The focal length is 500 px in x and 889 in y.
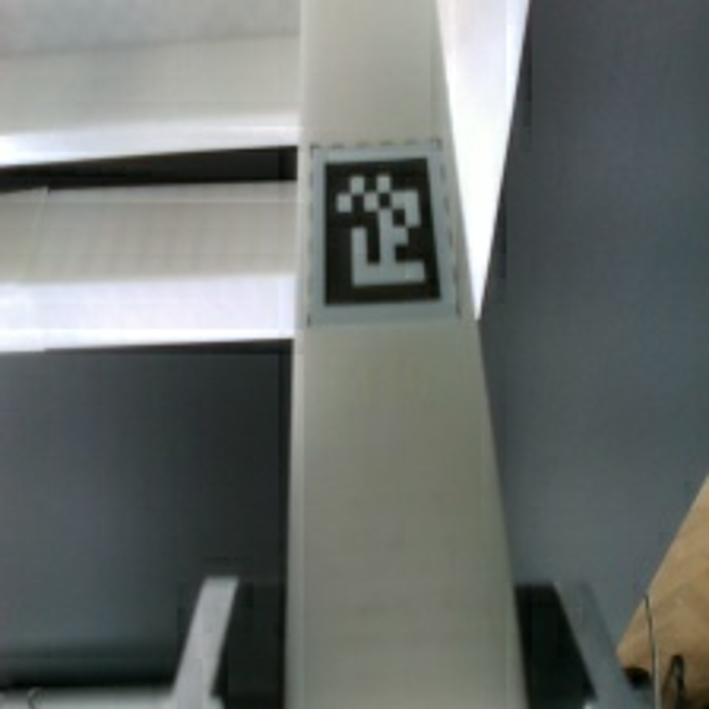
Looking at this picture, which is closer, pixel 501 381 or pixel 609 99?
pixel 609 99

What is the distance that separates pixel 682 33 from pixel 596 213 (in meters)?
0.05

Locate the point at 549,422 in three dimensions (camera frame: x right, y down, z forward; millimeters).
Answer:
(107, 23, 284)

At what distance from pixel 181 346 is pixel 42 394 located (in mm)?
78

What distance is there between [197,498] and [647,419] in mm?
264

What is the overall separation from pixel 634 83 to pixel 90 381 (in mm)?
258

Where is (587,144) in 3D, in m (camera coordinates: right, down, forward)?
(0.092, -0.046, 0.202)

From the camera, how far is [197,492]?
302 millimetres

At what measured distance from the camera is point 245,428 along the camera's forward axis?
276mm

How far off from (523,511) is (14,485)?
311 millimetres

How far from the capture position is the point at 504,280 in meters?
0.23

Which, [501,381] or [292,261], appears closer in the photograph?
[292,261]

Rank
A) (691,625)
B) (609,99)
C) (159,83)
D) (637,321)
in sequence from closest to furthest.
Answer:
(159,83) → (609,99) → (637,321) → (691,625)

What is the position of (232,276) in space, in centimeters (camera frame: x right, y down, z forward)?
(-4.7, -1.5, 18.4)

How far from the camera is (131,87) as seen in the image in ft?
0.55

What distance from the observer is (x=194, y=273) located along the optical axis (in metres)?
0.18

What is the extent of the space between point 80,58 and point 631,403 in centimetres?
27.8

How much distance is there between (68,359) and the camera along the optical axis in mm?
246

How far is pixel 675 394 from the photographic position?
27.6 centimetres

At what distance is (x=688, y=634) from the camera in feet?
7.97

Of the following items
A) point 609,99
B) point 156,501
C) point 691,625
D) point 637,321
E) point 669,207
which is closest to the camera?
point 609,99

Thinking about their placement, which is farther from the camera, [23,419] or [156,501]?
[156,501]

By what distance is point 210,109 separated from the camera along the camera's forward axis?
0.548ft
